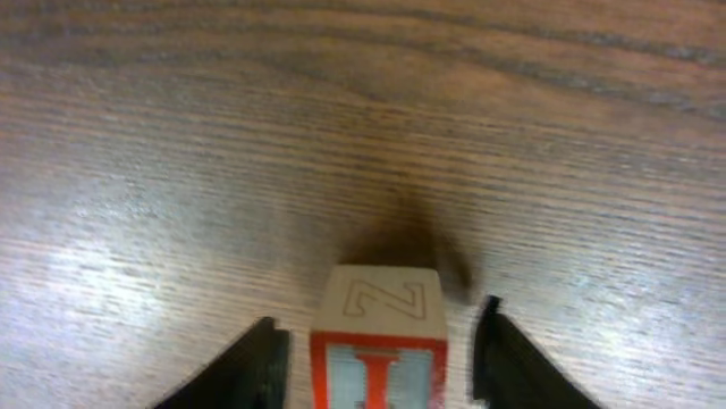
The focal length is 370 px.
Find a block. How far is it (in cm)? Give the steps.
Pixel: (379, 344)
Edge pixels: (311, 337), (446, 337)
Span in the image = 446 − 311 = 135 px
Real span ≈ 2.8 cm
Depth = focal length × real span / span in the image = 370 × 2.8 / 135 = 7.7 cm
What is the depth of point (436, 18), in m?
0.085
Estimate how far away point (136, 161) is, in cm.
10.4
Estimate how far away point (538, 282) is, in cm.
10.2
